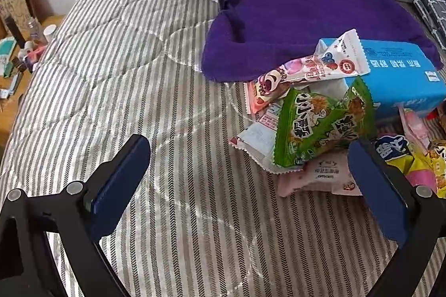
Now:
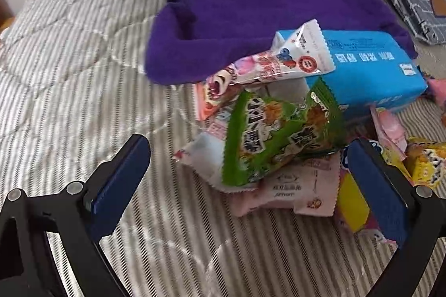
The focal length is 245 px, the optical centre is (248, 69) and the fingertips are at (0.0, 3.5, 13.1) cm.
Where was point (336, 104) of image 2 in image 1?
[371, 100]
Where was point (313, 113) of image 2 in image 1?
[353, 104]
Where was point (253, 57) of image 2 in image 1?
[301, 59]
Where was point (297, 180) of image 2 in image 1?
[336, 165]
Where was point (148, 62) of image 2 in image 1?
[204, 61]
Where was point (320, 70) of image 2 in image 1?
[357, 72]
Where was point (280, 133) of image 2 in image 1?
[326, 120]
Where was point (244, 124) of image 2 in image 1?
[294, 115]
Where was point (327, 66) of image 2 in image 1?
[363, 69]
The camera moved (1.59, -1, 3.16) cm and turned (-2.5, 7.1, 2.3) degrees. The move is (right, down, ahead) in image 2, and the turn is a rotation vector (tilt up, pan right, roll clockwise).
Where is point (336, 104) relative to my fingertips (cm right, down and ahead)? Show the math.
In image 1: (371, 100)
Lens distortion: too large to triangulate
Depth by eye ≈ 14.2 cm
Right of the camera ≈ 5.3 cm
Down from the camera ≈ 2.1 cm
From the fingertips = (right, down, depth) − fingertips = (5.3, 2.1, 14.2) − (0.0, 3.5, 13.1) = (5.3, -1.4, 1.1) cm
Between the fingers? no
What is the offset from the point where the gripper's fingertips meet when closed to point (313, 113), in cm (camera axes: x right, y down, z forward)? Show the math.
In image 1: (353, 104)
Lens distortion: small
Without the rotation = (353, 104) rotated by (2.5, -7.1, -2.3) degrees = (319, 88)
Parallax in y = 88 − 113 = -25 px
Pixels from centre = 88 − 69 = 19 px
Depth = (focal length × move down − pixels from centre × move ahead) / parallax = (245 × (-1) − 19 × 3.16) / (-25) = (-245 − 60.04) / (-25) = -305.04 / (-25) = 12.2 cm
Right of the camera = (x − centre x) × depth / focal length = (313 − 248) × 12.2 / 245 = 3.2 cm
Down from the camera = (y − centre y) × depth / focal length = (113 − 69) × 12.2 / 245 = 2.2 cm
From the fingertips = (right, down, depth) − fingertips = (3.2, 2.2, 12.2) − (0.0, 3.5, 13.1) = (3.2, -1.3, -0.9) cm
Between the fingers? maybe
